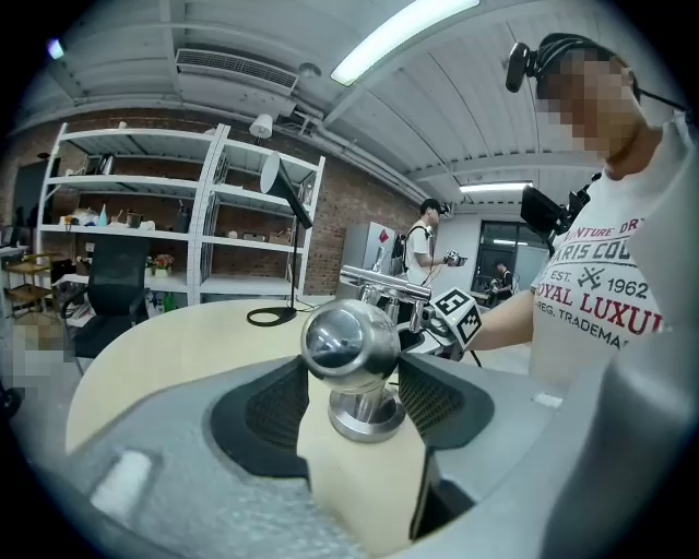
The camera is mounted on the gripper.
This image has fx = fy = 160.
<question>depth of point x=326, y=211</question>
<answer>Approximately 2.24 m</answer>
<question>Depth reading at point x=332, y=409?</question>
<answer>Approximately 0.24 m</answer>
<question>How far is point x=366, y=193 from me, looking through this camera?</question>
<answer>Approximately 2.57 m</answer>
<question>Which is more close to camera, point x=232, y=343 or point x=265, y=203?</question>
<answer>Point x=232, y=343</answer>
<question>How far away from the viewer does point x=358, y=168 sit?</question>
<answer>Approximately 2.39 m</answer>
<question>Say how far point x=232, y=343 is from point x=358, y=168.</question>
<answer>Approximately 2.84 m</answer>
